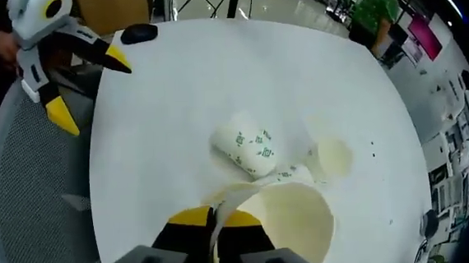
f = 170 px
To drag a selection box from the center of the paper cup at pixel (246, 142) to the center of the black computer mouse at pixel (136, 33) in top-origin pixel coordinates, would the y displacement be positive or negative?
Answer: negative
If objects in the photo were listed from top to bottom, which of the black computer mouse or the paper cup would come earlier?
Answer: the black computer mouse
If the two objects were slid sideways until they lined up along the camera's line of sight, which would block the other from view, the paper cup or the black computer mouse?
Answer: the paper cup
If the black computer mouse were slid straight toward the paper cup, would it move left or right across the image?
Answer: right
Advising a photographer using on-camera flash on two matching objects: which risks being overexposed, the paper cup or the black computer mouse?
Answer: the paper cup
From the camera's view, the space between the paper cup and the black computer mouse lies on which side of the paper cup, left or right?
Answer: left
